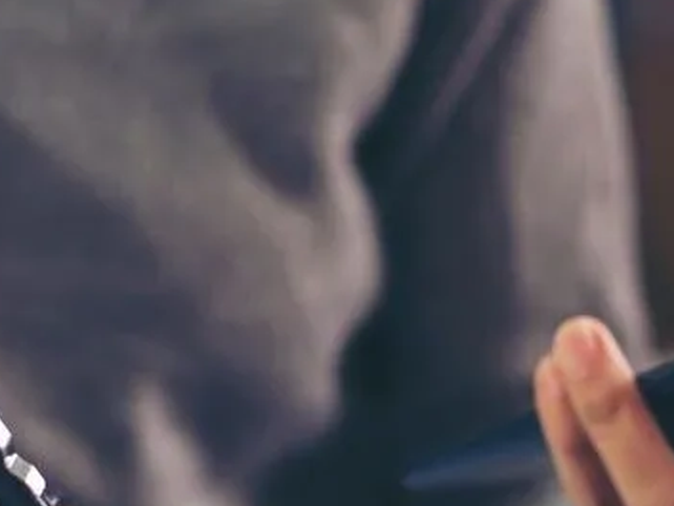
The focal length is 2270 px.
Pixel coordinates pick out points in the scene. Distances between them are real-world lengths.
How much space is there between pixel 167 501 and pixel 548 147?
0.24m

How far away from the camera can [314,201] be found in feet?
3.21

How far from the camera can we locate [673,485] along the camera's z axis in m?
0.65

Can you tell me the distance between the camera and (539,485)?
94 centimetres

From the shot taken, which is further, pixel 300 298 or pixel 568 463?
pixel 300 298

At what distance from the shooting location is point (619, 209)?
41.3 inches

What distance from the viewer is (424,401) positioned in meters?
1.02

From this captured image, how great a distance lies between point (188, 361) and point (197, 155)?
0.09 meters

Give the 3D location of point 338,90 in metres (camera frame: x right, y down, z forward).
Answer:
(0.00, -0.07, 0.98)

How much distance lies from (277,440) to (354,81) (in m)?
0.16

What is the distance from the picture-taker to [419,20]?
3.38 feet

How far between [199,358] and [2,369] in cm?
8

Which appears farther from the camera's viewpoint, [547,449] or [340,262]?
[340,262]

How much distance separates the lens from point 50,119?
3.06 ft

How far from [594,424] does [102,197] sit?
345 mm

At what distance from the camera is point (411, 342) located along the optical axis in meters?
1.03

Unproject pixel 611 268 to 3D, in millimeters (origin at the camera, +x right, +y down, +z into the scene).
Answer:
(124, 7, 1016)

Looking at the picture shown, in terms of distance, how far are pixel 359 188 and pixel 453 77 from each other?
0.22 ft

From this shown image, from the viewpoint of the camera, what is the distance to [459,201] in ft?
3.34

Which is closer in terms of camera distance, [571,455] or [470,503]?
[571,455]

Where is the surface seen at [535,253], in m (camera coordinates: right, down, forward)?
(0.09, 0.00, 1.01)
